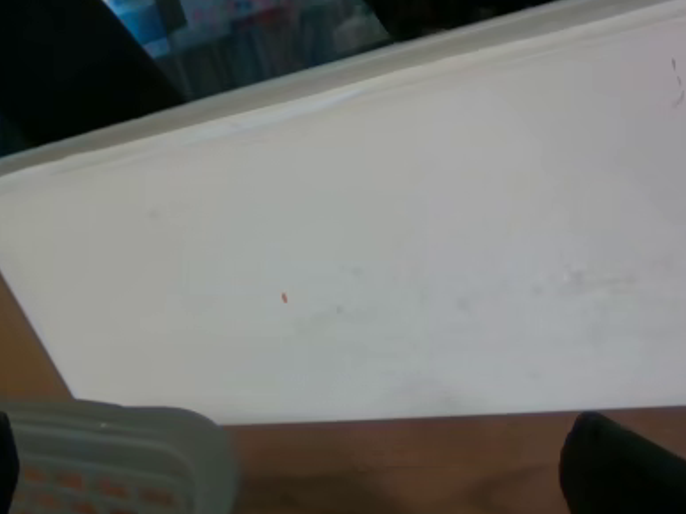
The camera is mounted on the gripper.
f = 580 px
> Tell me which of the surface at (323, 174) and the surface at (211, 280) sits nearer to the lens. Answer in a sentence.
Between the surface at (323, 174) and the surface at (211, 280), the one closer to the camera is the surface at (323, 174).
> Tell me which of the surface at (415, 27) and the surface at (422, 442) sits nearer to the lens. Answer in a sentence.
Between the surface at (415, 27) and the surface at (422, 442), the one closer to the camera is the surface at (415, 27).
> Tell me which of the surface at (516, 16) and the surface at (346, 461) sits nearer to the lens. Answer in a sentence.
Between the surface at (516, 16) and the surface at (346, 461), the one closer to the camera is the surface at (516, 16).
